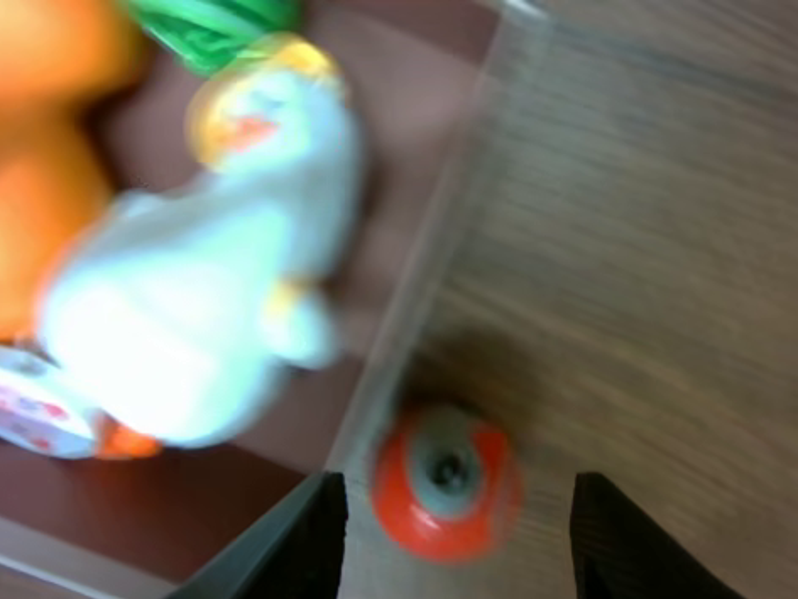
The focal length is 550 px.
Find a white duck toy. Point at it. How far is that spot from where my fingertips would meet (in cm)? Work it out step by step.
Where the fingertips would meet: pixel (447, 504), depth ≈ 9.5 cm
White duck toy: pixel (185, 310), depth ≈ 15.7 cm
Forward = object depth − fingertip depth = 15.7 − 9.5 = 6.2 cm
Right of the fingertips ≈ -7.5 cm
Down from the fingertips ≈ -3.3 cm
Distance = √(forward² + right² + down²) = √(6.2² + (-7.5)² + (-3.3)²) = 10.3 cm
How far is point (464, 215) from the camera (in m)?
0.220
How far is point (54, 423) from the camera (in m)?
0.176
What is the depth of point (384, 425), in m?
0.242
